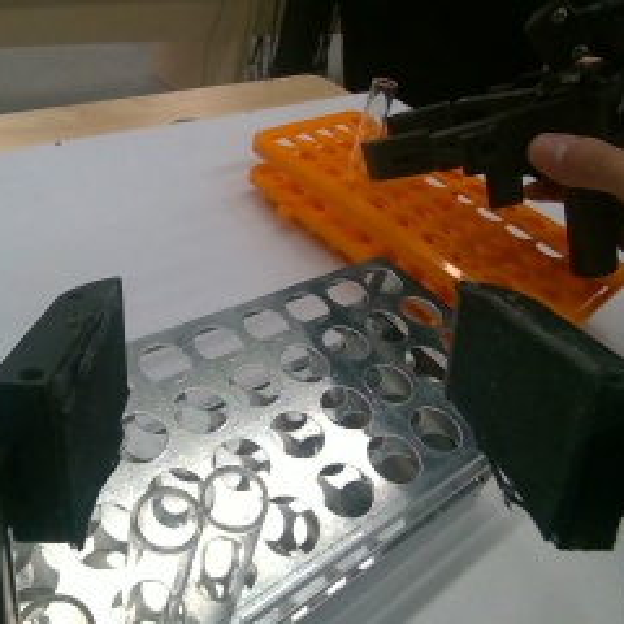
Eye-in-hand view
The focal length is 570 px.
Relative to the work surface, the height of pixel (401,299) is seventy-four millimetres.
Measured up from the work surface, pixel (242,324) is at seventy-three millimetres.
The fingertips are one hundred fifty-one millimetres off the work surface.
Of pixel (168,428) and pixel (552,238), pixel (168,428) is higher.
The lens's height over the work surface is two hundred twenty-five millimetres.
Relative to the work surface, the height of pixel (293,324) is seventy-three millimetres.
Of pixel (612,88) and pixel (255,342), pixel (612,88) is higher.
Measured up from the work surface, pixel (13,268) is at zero millimetres.
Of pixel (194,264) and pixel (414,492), pixel (194,264) is lower.
